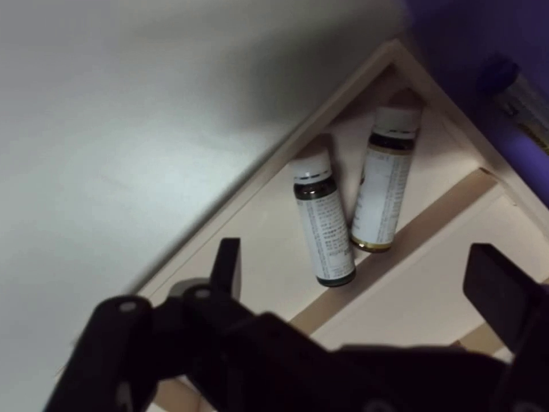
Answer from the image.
Q1. What distance separates the white-labelled vial @ (x=329, y=235) from the camera?
A1. I'd estimate 0.223 meters.

Q2. How far is pixel (x=489, y=182) from where the picture was taken?
A2. I'd estimate 0.214 meters.

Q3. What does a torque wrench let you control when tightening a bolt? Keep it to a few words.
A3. How tightly it is turned

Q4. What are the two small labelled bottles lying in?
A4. A pale divided tray

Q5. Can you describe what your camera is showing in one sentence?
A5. Two small dark bottles with white caps and labels lie in a light-coloured divided tray, with dark gripper fingers at the bottom of the view.

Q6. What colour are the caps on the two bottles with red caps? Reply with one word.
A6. White

